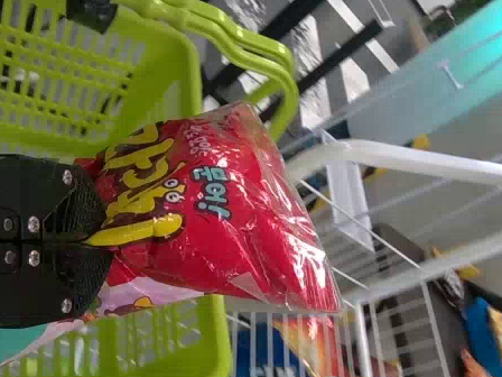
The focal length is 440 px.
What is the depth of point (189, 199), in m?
0.197
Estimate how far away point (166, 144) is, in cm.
23.7
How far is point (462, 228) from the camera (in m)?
1.591
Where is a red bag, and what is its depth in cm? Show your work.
Pixel: (206, 215)
Edge pixels: (114, 250), (302, 203)
Span in the image = √((302 - 114)² + (250 - 203)²) = 194 px
True span ≈ 9.2 cm
Distance from the camera = focal length × true span / span in the image = 440 × 9.2 / 194 = 20.9 cm
